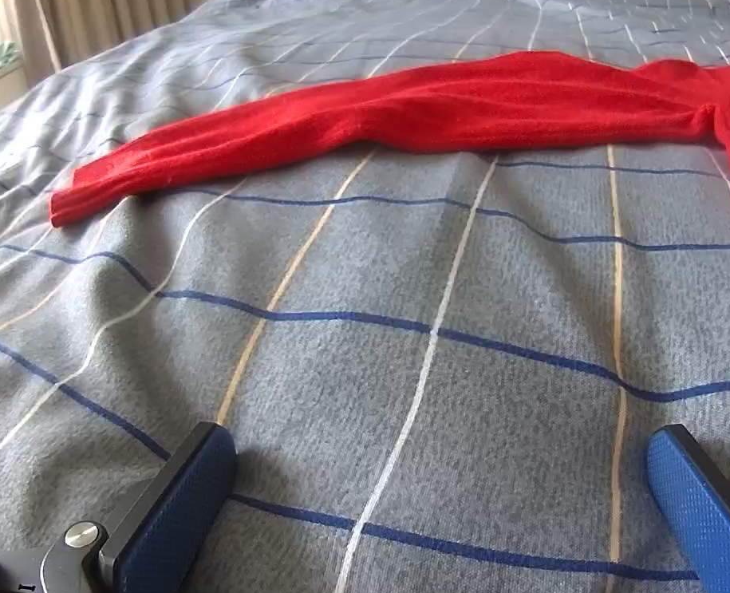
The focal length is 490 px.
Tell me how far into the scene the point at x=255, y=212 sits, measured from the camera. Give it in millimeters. ~174 mm
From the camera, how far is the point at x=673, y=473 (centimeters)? ~7.6 cm
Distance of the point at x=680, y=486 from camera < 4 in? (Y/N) Y
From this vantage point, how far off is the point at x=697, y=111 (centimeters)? ~19.4 cm
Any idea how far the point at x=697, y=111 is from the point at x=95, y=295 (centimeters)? ~27.6 cm
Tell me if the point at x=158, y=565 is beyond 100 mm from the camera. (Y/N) N
